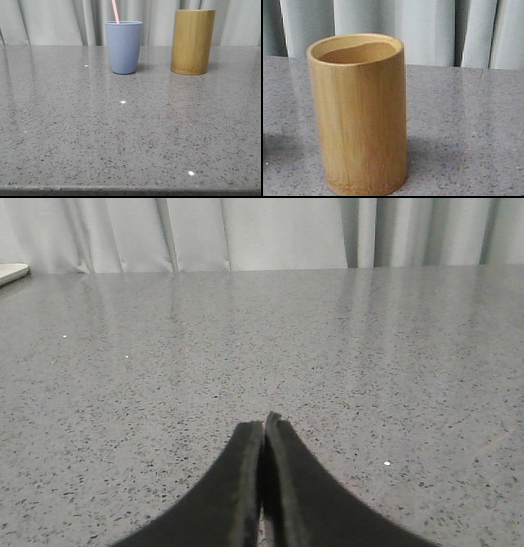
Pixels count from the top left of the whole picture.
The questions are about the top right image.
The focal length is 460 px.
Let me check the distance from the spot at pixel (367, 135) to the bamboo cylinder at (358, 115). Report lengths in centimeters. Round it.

2 centimeters

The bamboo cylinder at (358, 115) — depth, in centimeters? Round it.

37 centimeters

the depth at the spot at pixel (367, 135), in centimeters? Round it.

38 centimeters

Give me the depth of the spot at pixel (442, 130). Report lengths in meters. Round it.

0.53 meters

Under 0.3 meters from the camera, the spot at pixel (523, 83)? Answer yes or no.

no

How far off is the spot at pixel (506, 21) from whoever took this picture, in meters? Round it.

0.66 meters

